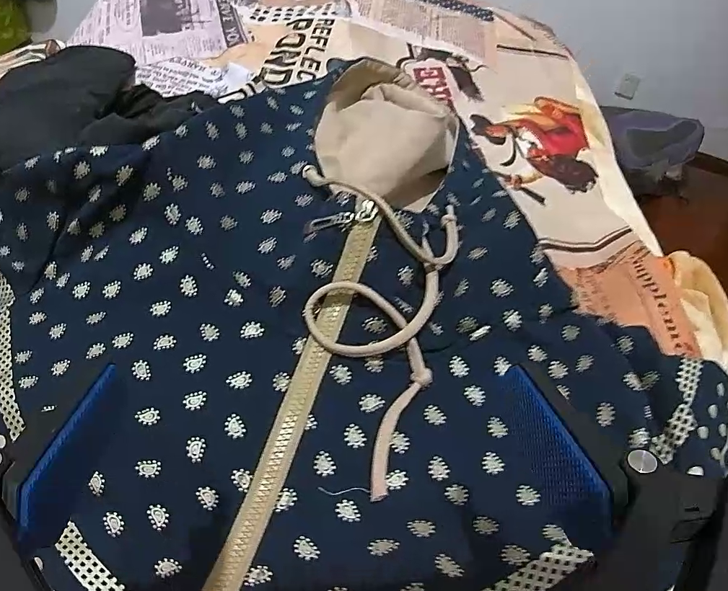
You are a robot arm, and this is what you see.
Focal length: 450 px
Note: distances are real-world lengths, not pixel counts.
Pixel (661,99) and pixel (213,3) are 162.1 centimetres apart.
From where the picture was taken, pixel (369,327) is about 24.7 centimetres away.
The z-distance from the camera to pixel (419,240) is 26.1 centimetres.
The segment joining pixel (46,463) and pixel (369,327) has a length of 19.3 centimetres.
The range from the camera to pixel (46,463) is 6.5 centimetres.
Pixel (213,3) is at a depth of 50.0 centimetres.
The nearer to the camera, of pixel (661,99) and pixel (388,495), is pixel (388,495).
